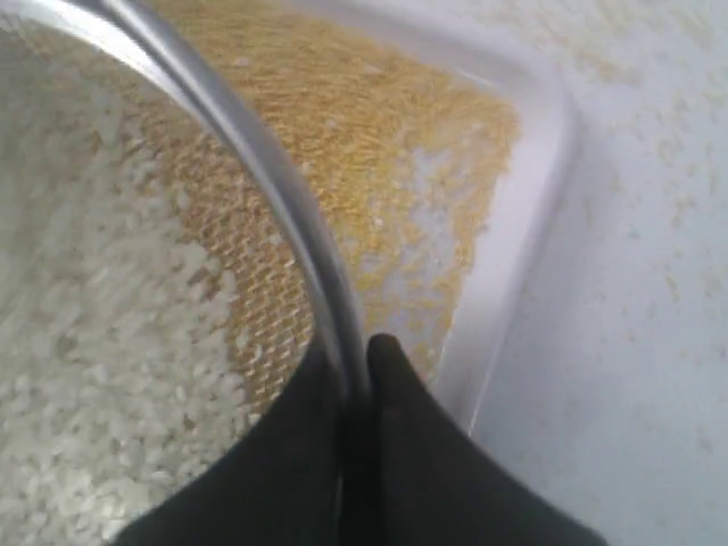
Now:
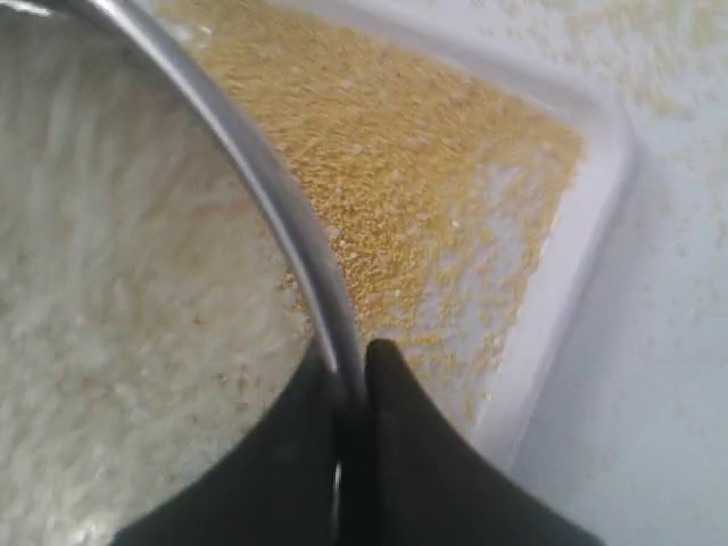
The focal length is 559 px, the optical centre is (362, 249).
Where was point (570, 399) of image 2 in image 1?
[517, 406]
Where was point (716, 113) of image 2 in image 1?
[668, 75]
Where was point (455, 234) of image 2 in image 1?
[378, 234]
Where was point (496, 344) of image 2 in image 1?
[430, 355]
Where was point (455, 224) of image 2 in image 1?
[378, 222]
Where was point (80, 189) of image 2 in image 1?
out of view
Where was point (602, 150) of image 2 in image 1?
[539, 127]
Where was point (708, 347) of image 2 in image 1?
[665, 340]
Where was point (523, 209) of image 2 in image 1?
[455, 199]
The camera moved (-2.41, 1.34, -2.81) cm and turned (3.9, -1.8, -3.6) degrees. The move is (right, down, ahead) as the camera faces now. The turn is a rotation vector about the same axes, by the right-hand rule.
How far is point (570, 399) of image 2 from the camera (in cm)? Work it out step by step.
In image 1: (517, 406)
Lens distortion: small
Without the rotation = (517, 406) rotated by (-3.9, 1.8, 3.6) degrees = (528, 460)
Shift in y = 460 - 399 = 61 px
Pixels from centre = 460 - 249 = 211 px
Depth = (focal length · move down - pixels from centre · move ahead) / shift = (559 · 1.34 - 211 · (-2.81)) / 61 = (749.06 - (-592.91)) / 61 = 1341.97 / 61 = 22.0 cm
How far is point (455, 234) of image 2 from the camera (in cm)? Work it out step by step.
In image 1: (378, 234)
Lens distortion: small
Without the rotation = (378, 234) rotated by (-3.9, 1.8, 3.6) degrees = (395, 274)
Shift in x = 395 - 455 = -60 px
Pixels from centre = 395 - 362 = 33 px
Depth = (focal length · move right - pixels from centre · move ahead) / shift = (559 · (-2.41) - 33 · (-2.81)) / (-60) = (-1347.19 - (-92.73)) / (-60) = -1254.46 / (-60) = 20.9 cm
